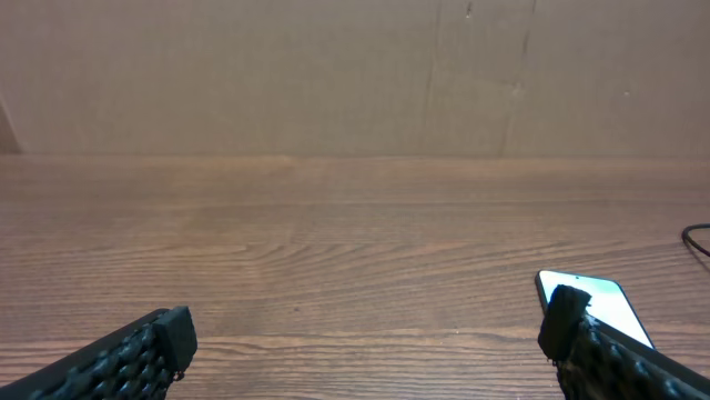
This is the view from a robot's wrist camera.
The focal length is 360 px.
Between the spot at (x=442, y=226) and the spot at (x=414, y=277), which is at greater depth?
the spot at (x=442, y=226)
In this image, is the spot at (x=467, y=120) over 40 cm away from the camera? Write 1 for yes and 0 for no.
1
Is it the spot at (x=490, y=376) or the spot at (x=220, y=241) that's farther from the camera?
the spot at (x=220, y=241)
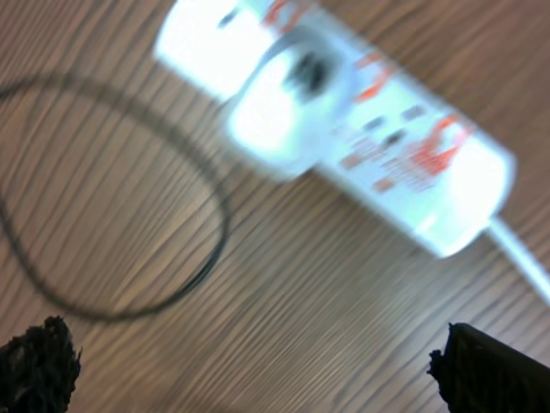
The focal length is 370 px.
In this image, is the spot at (x=226, y=92) over 45 cm away from the camera? Write 1 for yes and 0 for no.
0
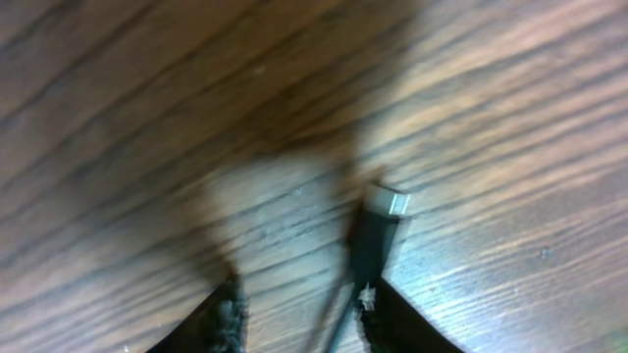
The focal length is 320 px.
In this image, is the spot at (x=86, y=221) over 10 cm away from the camera? Write 1 for yes and 0 for no.
0
